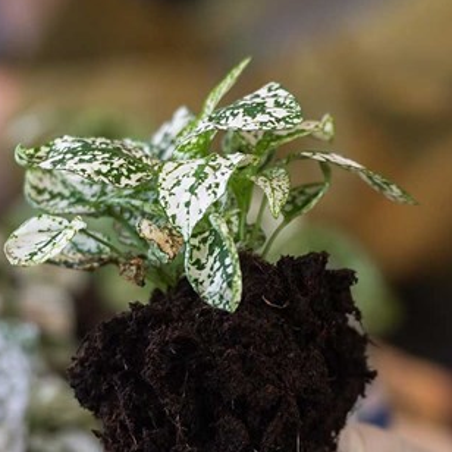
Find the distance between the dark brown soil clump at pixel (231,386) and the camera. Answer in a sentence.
The dark brown soil clump at pixel (231,386) lies at roughly 17.6 inches from the camera.
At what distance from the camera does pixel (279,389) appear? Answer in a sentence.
Seen from the camera, pixel (279,389) lies at a depth of 17.8 inches.
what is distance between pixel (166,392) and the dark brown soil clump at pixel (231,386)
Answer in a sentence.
The Euclidean distance from pixel (166,392) to the dark brown soil clump at pixel (231,386) measures 0.7 inches.
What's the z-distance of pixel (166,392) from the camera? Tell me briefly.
Pixel (166,392) appears at a camera distance of 17.7 inches.
